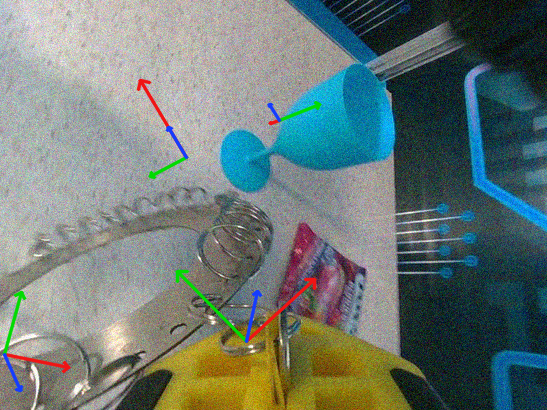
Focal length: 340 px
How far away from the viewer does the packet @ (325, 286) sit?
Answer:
~41.9 cm
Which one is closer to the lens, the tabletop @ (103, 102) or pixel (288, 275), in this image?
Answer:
the tabletop @ (103, 102)
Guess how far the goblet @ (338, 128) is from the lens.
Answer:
~25.9 cm
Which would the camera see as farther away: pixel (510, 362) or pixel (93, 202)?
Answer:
pixel (510, 362)
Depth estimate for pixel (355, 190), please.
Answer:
~55.3 cm
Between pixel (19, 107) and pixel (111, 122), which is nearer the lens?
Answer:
pixel (19, 107)
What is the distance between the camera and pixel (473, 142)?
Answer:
~57.0 cm
